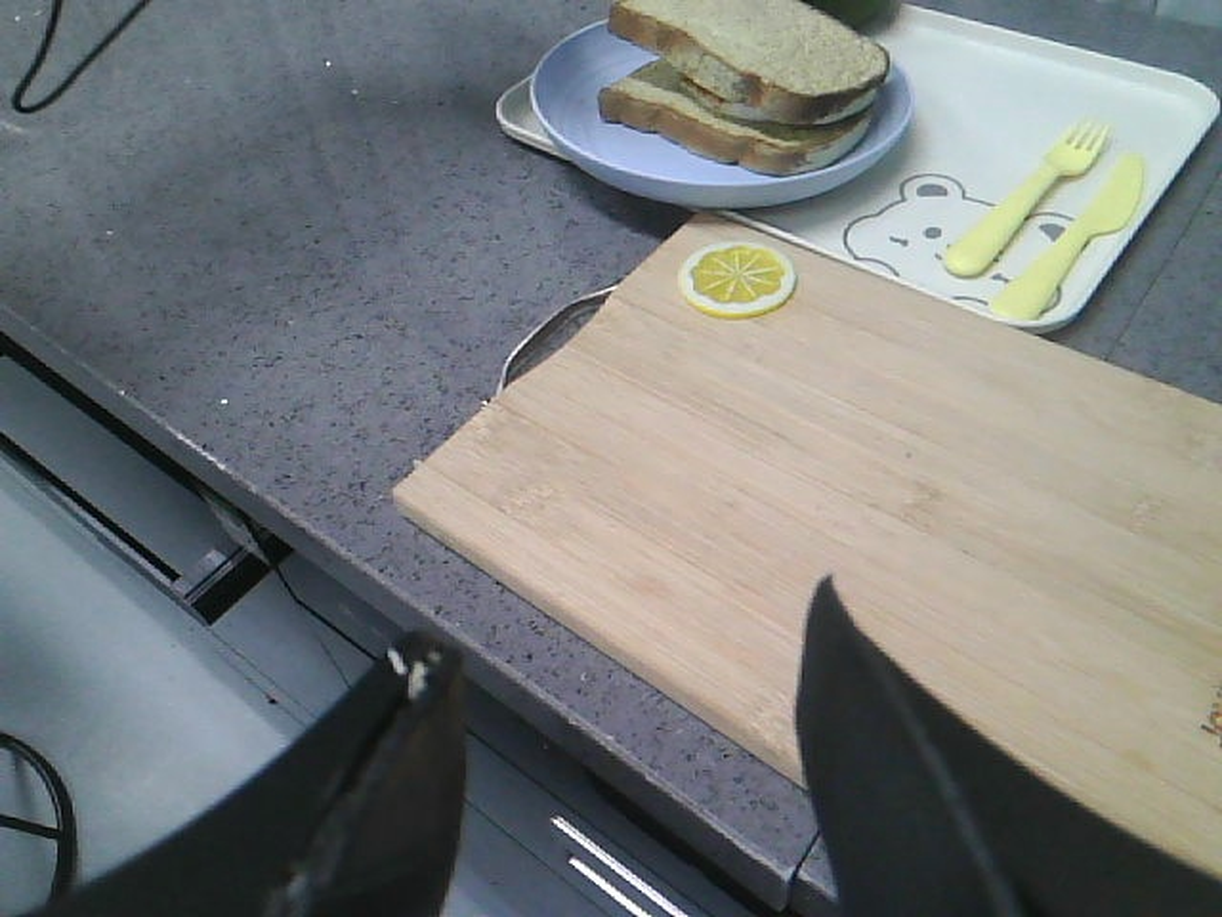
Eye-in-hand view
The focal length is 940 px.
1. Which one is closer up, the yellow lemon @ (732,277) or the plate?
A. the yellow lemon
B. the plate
A
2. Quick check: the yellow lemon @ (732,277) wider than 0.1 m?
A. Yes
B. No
B
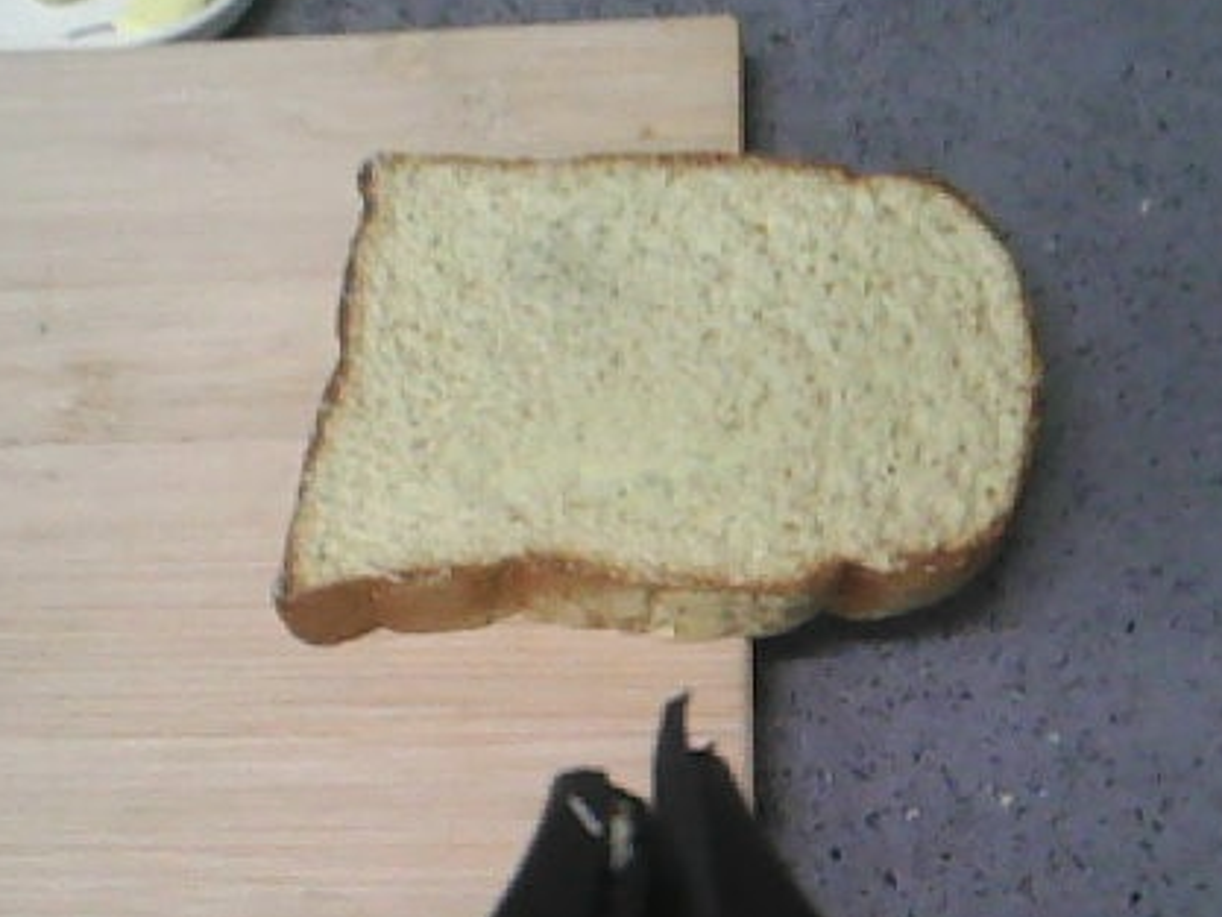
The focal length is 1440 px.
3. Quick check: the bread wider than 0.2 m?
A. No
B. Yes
A
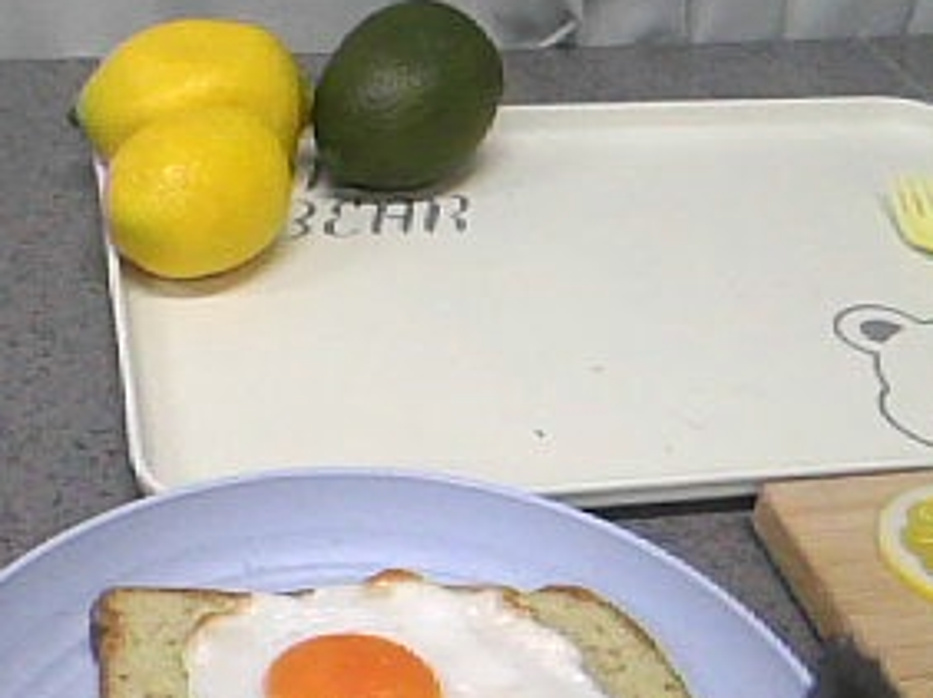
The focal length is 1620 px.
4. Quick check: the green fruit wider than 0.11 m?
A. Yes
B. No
B
